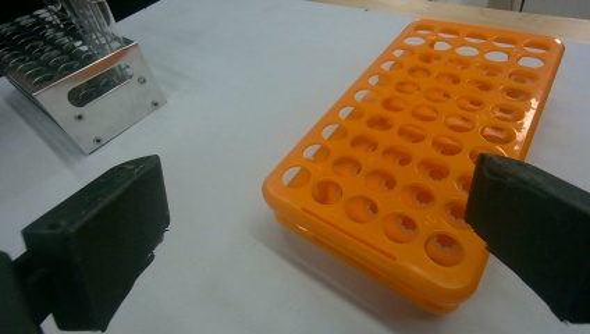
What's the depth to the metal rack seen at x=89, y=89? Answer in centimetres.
Roughly 29.0 cm from the viewpoint.
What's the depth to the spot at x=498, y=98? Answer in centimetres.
Roughly 20.6 cm from the viewpoint.
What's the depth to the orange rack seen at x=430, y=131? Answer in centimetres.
Roughly 19.6 cm from the viewpoint.
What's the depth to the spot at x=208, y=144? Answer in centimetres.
Roughly 29.3 cm from the viewpoint.
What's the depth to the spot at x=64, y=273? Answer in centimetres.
Roughly 5.6 cm from the viewpoint.
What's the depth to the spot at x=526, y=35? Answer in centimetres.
Roughly 25.1 cm from the viewpoint.
